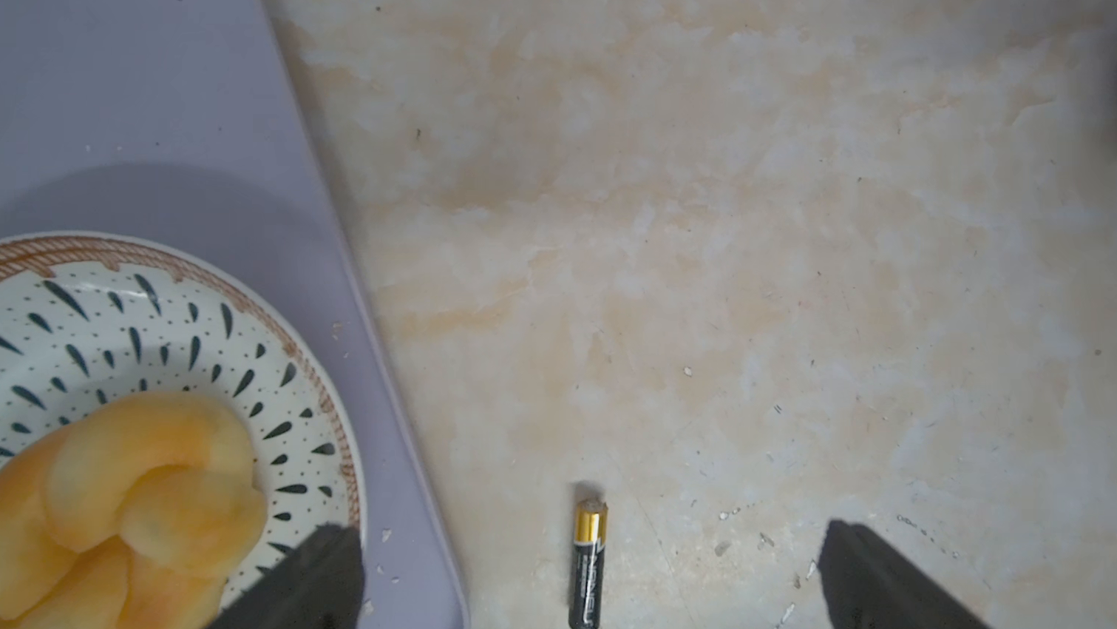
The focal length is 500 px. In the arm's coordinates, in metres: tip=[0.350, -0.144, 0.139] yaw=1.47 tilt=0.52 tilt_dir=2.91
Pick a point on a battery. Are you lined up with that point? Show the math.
Battery: pixel (587, 574)
Going straight down, the gripper lands at: (553, 388)
Offset right in the picture ≈ 0.013 m
Offset up in the picture ≈ -0.070 m
Picture right, in the arm's axes = (cos(yaw), sin(yaw)) = (cos(1.47), sin(1.47)) = (0.101, 0.995)
Picture up, in the arm's axes = (-sin(yaw), cos(yaw)) = (-0.995, 0.101)
Move = offset right × picture right + offset up × picture up = 0.013 × (0.101, 0.995) + (-0.070) × (-0.995, 0.101) = (0.071, 0.006) m
New position = tip + move = (0.350, -0.144) + (0.071, 0.006) = (0.421, -0.138) m
Length of the move = √(0.071² + 0.006²) = 0.071 m
Lined up (within 0.02 m)? 0.071 ≥ 0.02, so no
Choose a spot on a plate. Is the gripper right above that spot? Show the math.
Plate: pixel (45, 325)
Going straight down, the gripper lands at: (553, 388)
Offset right in the picture ≈ -0.202 m
Offset up in the picture ≈ 0.030 m
Picture right, in the arm's axes = (cos(yaw), sin(yaw)) = (cos(1.47), sin(1.47)) = (0.101, 0.995)
Picture up, in the arm's axes = (-sin(yaw), cos(yaw)) = (-0.995, 0.101)
Move = offset right × picture right + offset up × picture up = -0.202 × (0.101, 0.995) + 0.030 × (-0.995, 0.101) = (-0.050, -0.198) m
New position = tip + move = (0.350, -0.144) + (-0.050, -0.198) = (0.300, -0.342) m
Length of the move = √((-0.050)² + (-0.198)²) = 0.204 m
Lined up (within 0.02 m)? 0.204 ≥ 0.02, so no
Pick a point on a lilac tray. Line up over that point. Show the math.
Lilac tray: pixel (69, 84)
Going straight down, the gripper lands at: (553, 388)
Offset right in the picture ≈ -0.197 m
Offset up in the picture ≈ 0.121 m
Picture right, in the arm's axes = (cos(yaw), sin(yaw)) = (cos(1.47), sin(1.47)) = (0.101, 0.995)
Picture up, in the arm's axes = (-sin(yaw), cos(yaw)) = (-0.995, 0.101)
Move = offset right × picture right + offset up × picture up = -0.197 × (0.101, 0.995) + 0.121 × (-0.995, 0.101) = (-0.140, -0.184) m
New position = tip + move = (0.350, -0.144) + (-0.140, -0.184) = (0.210, -0.328) m
Length of the move = √((-0.140)² + (-0.184)²) = 0.231 m
Already lined up (within 0.02 m)? 0.231 ≥ 0.02, so no
